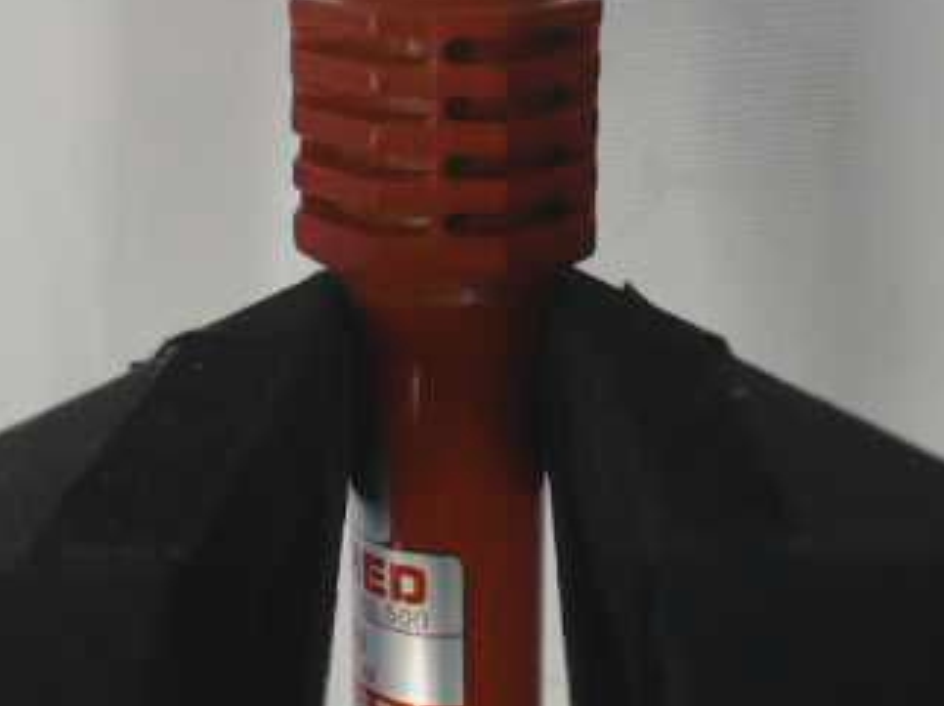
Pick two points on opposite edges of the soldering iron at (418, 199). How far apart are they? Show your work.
True size ≈ 2.4 cm
Opposite edges: (297, 199), (596, 199)
Size in pixels = 596 − 297 = 299 px
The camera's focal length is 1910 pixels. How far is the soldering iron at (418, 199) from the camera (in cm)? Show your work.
Distance from the camera = focal length × true size ÷ size in pixels = 1910 × 2.4 ÷ 299 = 15.3 cm
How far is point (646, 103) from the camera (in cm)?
21.2
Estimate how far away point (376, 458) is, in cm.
15.3
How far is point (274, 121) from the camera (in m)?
0.208
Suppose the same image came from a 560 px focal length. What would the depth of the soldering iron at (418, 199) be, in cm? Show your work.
Distance from the camera = focal length × true size ÷ size in pixels = 560 × 2.4 ÷ 299 = 4.5 cm
